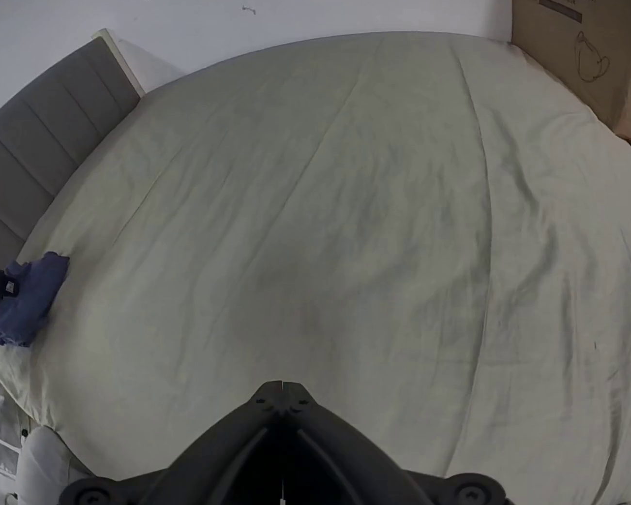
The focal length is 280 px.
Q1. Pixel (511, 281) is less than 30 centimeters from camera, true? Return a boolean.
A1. True

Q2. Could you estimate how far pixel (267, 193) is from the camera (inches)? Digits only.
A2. 12.9

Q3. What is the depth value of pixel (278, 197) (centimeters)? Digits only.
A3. 32.0

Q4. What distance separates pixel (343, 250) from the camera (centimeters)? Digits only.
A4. 26.2

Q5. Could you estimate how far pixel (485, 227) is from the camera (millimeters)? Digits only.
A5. 249

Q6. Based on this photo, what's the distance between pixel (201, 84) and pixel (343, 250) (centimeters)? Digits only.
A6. 78.4

